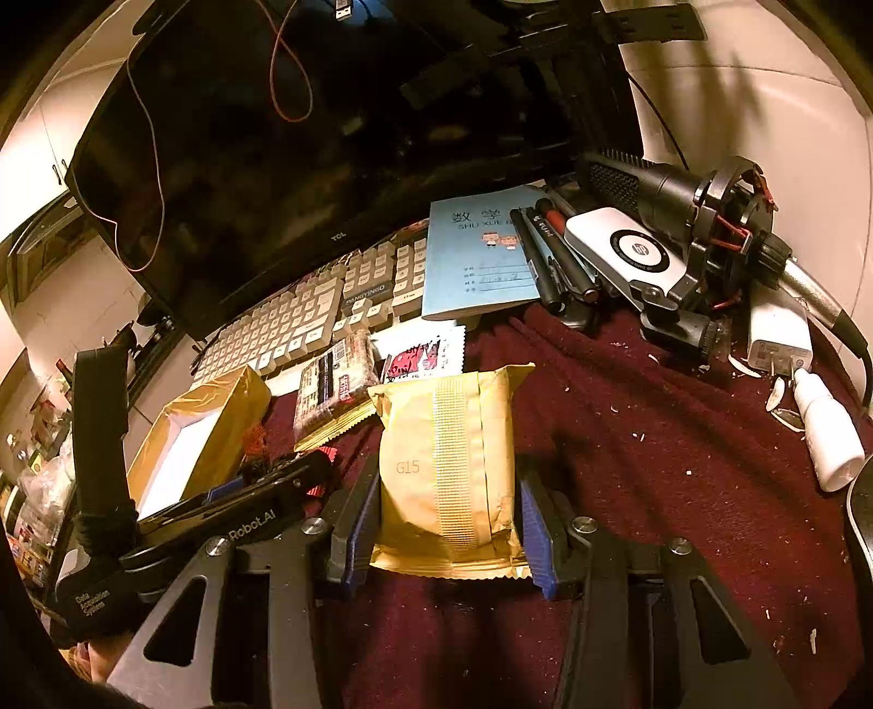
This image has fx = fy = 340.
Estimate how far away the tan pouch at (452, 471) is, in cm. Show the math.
Actual size ≈ 4.2 cm
Edge pixels: (380, 473), (513, 471)
Size in the image = √((513 − 380)² + (473 − 471)²) = 133 px
Distance from the camera = focal length × actual size ÷ size in the image = 340 × 4.2 ÷ 133 = 10.7 cm
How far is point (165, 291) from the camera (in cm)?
39.2
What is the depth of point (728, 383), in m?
0.126
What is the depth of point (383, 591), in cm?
13.1
